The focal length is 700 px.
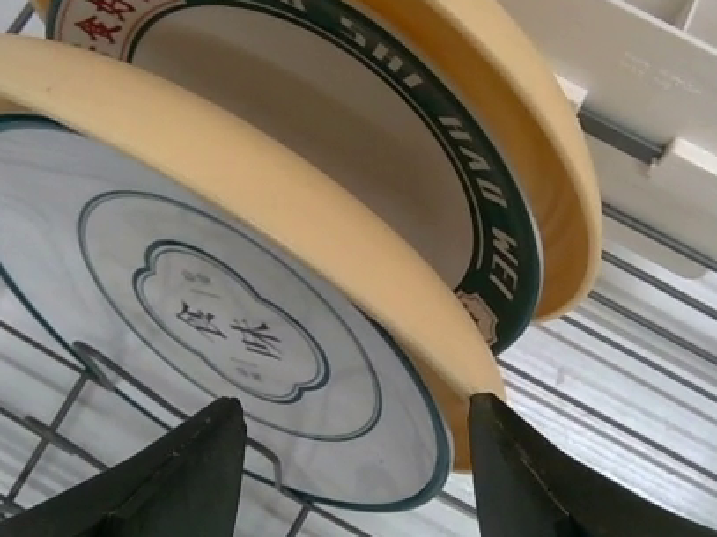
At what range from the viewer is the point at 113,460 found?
1.016ft

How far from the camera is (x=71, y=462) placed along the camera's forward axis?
0.310 meters

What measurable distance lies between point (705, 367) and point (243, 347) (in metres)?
0.215

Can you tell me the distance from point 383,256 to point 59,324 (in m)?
0.186

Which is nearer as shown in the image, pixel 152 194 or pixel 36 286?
pixel 152 194

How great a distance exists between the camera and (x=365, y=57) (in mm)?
181

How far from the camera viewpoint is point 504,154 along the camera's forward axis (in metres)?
0.171

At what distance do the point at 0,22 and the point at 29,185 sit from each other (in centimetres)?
20.4

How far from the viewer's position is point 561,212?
174mm

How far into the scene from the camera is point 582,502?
83 millimetres

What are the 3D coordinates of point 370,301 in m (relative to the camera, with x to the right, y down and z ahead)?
(0.002, 0.007, 0.134)

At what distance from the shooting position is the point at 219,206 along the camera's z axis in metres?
0.127

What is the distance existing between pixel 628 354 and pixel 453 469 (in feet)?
0.476

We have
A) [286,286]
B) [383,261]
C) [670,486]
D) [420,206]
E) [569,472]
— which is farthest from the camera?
[670,486]

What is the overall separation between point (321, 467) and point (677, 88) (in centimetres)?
18.1

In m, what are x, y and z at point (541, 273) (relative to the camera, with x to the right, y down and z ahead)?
(0.053, 0.002, 0.199)

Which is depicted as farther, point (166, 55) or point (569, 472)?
point (166, 55)

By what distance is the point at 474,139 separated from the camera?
0.573ft

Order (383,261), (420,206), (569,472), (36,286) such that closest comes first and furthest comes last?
1. (569,472)
2. (383,261)
3. (420,206)
4. (36,286)

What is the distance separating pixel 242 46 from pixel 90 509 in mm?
151

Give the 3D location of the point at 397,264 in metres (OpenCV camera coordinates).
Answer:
(0.008, -0.001, 0.146)

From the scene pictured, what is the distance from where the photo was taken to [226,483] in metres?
0.126

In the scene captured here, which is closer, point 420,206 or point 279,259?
point 279,259
